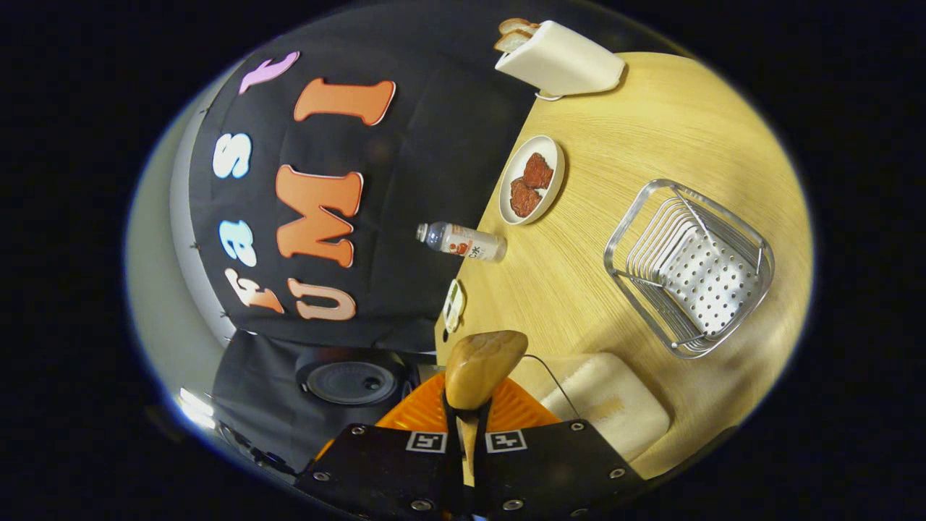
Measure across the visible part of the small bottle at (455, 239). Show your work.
Real size ≈ 18.7 cm
Opposite edges: (417, 230), (504, 251)
Size in the image = sqrt((504 - 417)^2 + (251 - 230)^2) = 89 px
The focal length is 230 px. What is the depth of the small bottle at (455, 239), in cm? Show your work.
Depth = focal length * real size / size in the image = 230 * 18.7 / 89 = 48.3 cm
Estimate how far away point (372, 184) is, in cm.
59.3
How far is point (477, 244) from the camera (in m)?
0.46
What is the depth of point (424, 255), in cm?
77.9
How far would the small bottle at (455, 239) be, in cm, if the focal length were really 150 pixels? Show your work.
Depth = focal length * real size / size in the image = 150 * 18.7 / 89 = 31.5 cm
